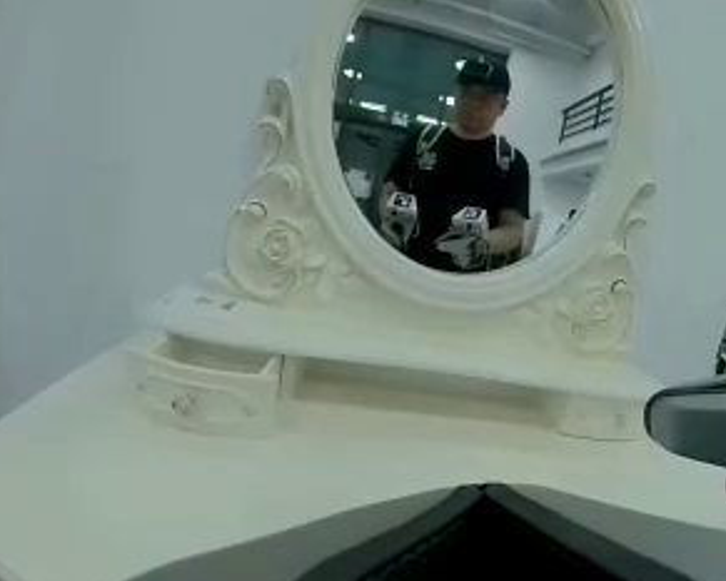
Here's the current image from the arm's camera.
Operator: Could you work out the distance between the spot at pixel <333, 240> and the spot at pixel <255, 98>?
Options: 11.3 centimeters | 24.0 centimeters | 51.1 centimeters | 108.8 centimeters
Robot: 24.0 centimeters
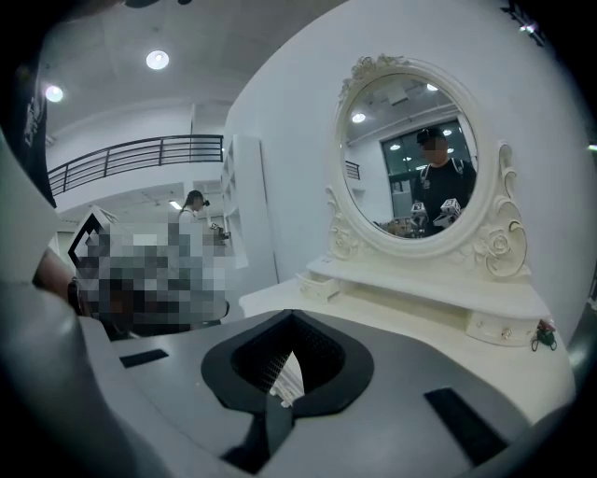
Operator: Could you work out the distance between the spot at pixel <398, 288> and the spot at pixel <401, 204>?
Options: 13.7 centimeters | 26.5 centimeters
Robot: 26.5 centimeters
